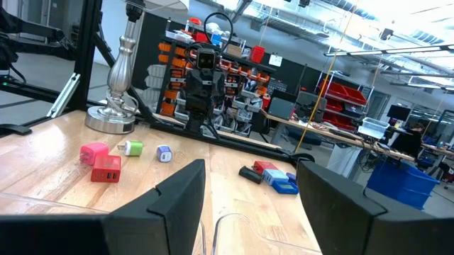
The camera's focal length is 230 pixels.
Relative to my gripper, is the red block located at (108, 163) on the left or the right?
From what I can see, left.

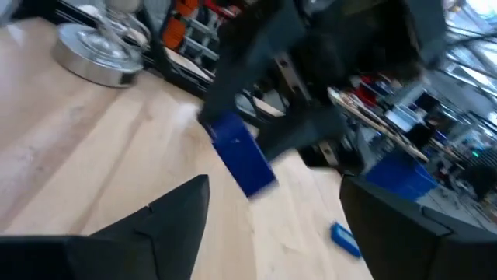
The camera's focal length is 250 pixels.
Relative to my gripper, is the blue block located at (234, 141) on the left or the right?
From what I can see, left.

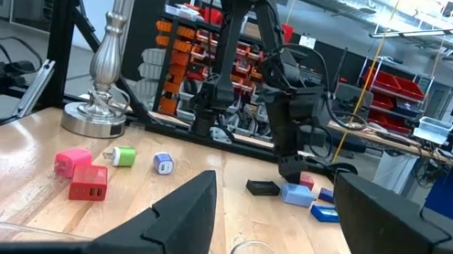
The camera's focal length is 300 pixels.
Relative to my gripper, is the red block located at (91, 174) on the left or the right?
From what I can see, left.

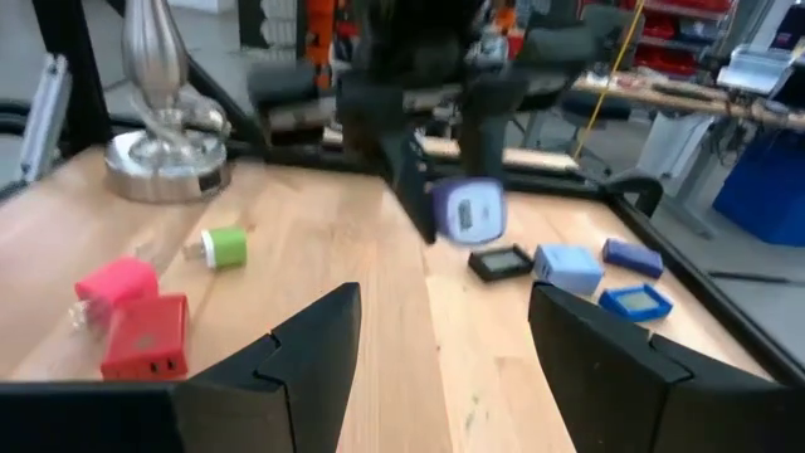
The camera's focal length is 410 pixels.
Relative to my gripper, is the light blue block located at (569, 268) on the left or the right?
From what I can see, right.

